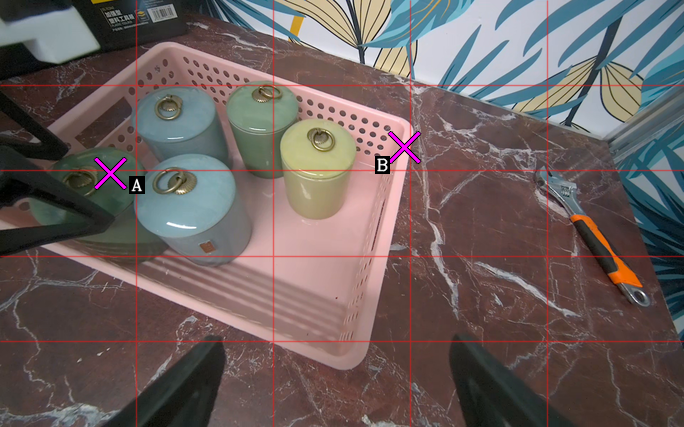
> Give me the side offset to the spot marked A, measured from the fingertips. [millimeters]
193 millimetres left.
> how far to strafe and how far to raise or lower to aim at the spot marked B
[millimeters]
74 millimetres right / 26 millimetres up.
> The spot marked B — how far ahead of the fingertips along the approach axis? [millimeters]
About 210 millimetres.
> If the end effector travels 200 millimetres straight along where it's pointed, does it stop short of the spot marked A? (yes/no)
No.
